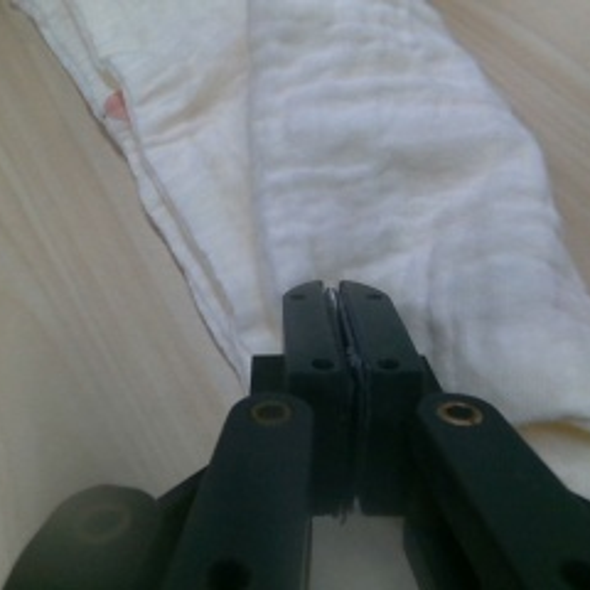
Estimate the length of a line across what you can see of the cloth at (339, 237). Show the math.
Real size ≈ 7.5 cm
Opposite edges: (204, 317), (525, 129)
Apparent size = √((525 − 204)² + (317 − 129)²) = 372 px
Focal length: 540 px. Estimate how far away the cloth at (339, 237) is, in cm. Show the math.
Depth = focal length × real size ÷ apparent size = 540 × 7.5 ÷ 372 = 10.9 cm
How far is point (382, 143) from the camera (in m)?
0.112
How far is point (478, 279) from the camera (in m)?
0.093
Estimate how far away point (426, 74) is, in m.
0.120
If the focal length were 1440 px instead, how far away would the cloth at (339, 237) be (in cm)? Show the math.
Depth = focal length × real size ÷ apparent size = 1440 × 7.5 ÷ 372 = 29.0 cm
